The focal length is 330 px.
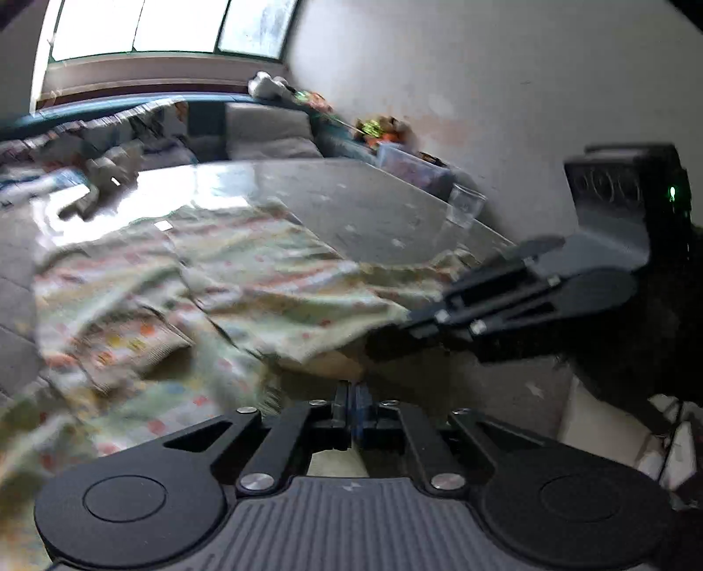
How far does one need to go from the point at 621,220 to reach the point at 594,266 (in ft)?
0.103

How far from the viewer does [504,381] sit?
286 mm

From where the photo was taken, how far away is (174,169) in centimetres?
49.8

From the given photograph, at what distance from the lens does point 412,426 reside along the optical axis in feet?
0.289

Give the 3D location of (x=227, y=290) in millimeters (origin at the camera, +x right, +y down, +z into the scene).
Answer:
(-113, -16, 277)

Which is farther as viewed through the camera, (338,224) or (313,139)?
(313,139)

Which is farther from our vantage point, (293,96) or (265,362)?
(293,96)

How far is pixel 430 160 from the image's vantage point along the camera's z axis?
64.36 inches

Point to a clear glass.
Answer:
(465, 204)

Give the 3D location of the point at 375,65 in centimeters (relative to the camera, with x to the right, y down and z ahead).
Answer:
(14.9, -167.0, 178.4)

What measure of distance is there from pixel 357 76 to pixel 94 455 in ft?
8.176

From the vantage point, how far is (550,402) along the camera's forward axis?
0.909 feet

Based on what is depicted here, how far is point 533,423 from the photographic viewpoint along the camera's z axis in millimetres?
250

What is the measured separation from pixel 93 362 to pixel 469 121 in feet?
6.409

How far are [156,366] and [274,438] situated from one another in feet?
0.527

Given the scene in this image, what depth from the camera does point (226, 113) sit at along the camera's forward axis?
1.552 m

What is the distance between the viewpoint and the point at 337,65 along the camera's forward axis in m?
1.964

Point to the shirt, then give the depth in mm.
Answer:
(211, 281), 282 mm

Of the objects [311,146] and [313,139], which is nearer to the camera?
[311,146]
